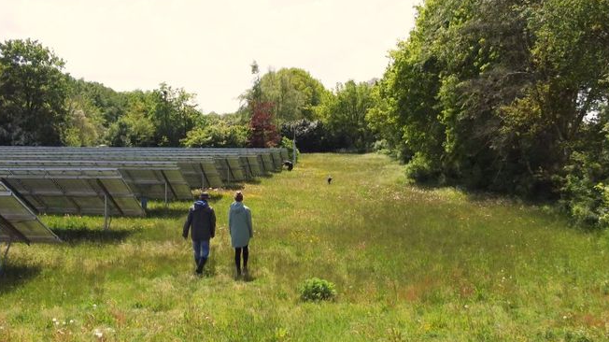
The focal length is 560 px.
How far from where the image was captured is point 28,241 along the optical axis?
14.1 m

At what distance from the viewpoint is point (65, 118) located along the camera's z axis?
66.5 meters

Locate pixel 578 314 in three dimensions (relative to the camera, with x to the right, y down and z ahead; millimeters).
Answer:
(5170, 2722, 11196)

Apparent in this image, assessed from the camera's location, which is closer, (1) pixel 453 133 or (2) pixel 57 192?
(2) pixel 57 192

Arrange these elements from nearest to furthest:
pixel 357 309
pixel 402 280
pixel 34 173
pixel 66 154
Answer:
1. pixel 357 309
2. pixel 402 280
3. pixel 34 173
4. pixel 66 154

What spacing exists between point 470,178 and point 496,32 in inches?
439

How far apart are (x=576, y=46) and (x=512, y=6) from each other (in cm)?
490

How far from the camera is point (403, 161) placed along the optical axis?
63.9 m

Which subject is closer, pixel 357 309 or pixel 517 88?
pixel 357 309

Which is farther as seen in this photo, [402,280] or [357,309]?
[402,280]

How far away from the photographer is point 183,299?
1141cm

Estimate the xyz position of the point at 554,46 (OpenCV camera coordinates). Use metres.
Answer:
(10.23, -5.16, 23.99)

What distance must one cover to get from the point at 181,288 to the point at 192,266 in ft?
6.07

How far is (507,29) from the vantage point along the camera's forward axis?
28917 mm

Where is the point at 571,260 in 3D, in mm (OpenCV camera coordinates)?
(7274, 2446, 16145)

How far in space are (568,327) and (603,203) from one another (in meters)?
12.9

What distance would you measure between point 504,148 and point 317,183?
13932mm

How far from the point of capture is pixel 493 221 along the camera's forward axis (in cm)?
2360

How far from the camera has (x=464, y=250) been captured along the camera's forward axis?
17.2 meters

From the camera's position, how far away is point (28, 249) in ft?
49.7

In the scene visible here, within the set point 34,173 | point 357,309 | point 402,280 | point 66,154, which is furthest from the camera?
point 66,154

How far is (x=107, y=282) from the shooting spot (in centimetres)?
1243

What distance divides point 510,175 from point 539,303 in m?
23.8
